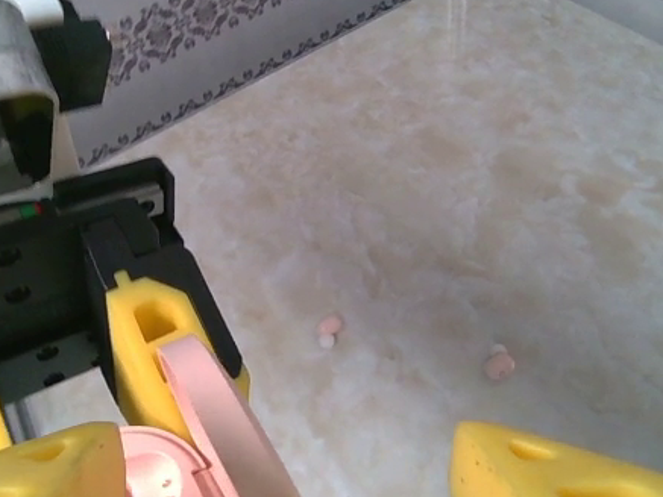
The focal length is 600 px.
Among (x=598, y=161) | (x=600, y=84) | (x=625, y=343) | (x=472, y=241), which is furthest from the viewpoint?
(x=600, y=84)

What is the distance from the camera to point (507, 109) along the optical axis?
2.007 feet

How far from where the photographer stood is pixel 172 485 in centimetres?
12.9

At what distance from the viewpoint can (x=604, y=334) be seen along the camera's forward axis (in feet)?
1.51

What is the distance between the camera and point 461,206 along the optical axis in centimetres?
54.6

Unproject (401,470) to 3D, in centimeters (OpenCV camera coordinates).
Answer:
(4.7, 15.1, 41.6)

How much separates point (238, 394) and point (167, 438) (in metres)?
0.04

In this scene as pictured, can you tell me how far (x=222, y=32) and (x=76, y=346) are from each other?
0.60 metres

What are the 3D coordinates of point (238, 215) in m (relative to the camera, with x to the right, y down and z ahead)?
(-0.089, -0.031, 0.568)

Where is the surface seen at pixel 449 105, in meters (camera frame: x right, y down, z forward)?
(0.122, -0.149, 0.627)

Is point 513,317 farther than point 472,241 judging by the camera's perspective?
No

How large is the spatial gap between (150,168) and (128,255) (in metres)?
0.03

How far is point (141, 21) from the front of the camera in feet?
2.07

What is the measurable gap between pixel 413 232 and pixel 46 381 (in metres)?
0.39

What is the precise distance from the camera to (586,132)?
1.905ft

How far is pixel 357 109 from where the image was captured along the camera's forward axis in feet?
2.10

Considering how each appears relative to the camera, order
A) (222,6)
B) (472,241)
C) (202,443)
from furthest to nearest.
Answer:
(222,6), (472,241), (202,443)

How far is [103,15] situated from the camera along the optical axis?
1.975 ft

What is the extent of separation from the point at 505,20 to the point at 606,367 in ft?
1.43

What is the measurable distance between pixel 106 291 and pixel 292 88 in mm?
562

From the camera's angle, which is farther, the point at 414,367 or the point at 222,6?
the point at 222,6

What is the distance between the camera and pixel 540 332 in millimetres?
465
